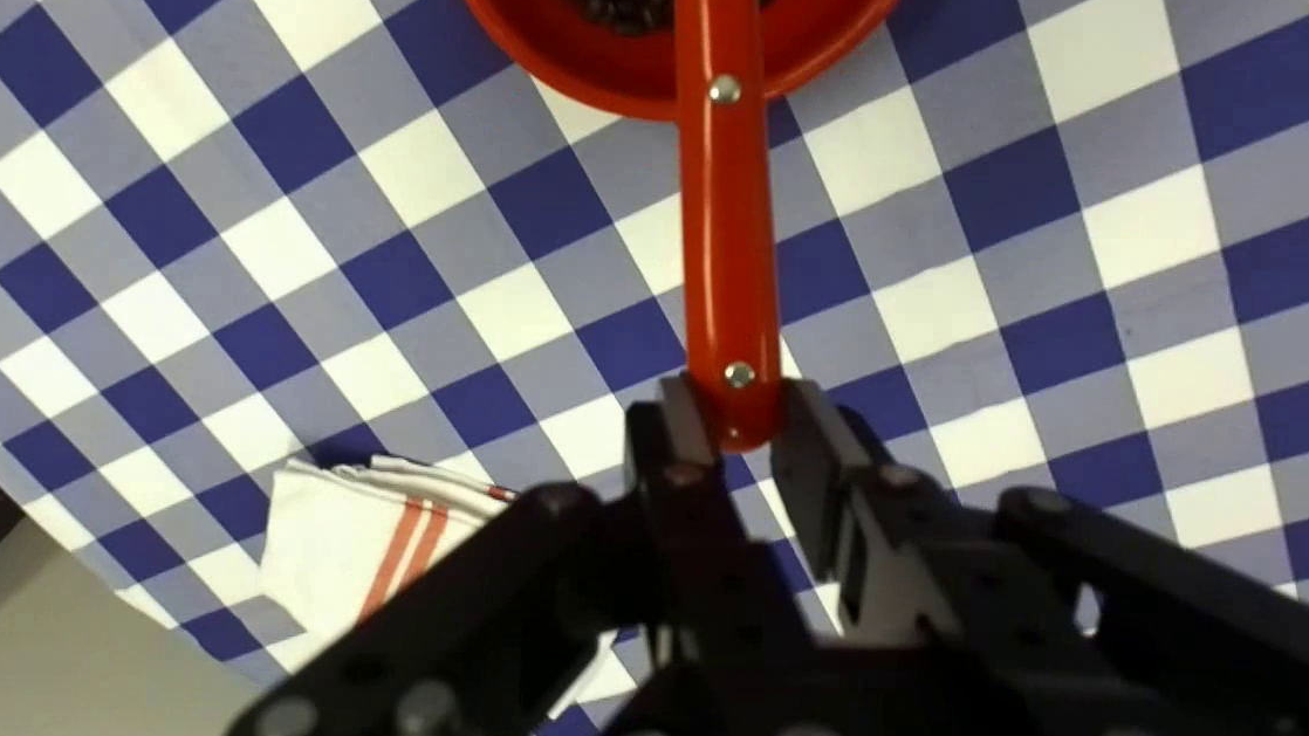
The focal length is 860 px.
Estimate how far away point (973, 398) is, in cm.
40.2
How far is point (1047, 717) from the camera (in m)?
0.076
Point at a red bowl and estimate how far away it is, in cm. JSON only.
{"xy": [559, 67], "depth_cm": 29.7}
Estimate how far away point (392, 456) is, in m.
0.467
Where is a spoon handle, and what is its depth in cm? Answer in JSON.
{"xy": [728, 225], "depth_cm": 15.8}
